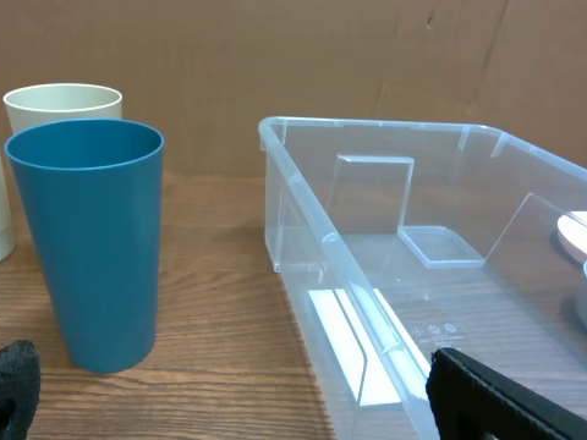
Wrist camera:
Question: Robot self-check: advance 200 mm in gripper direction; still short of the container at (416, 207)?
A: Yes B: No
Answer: A

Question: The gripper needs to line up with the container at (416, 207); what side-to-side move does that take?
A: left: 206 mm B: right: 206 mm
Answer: B

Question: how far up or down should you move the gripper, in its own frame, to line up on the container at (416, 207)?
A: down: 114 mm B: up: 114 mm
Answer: A

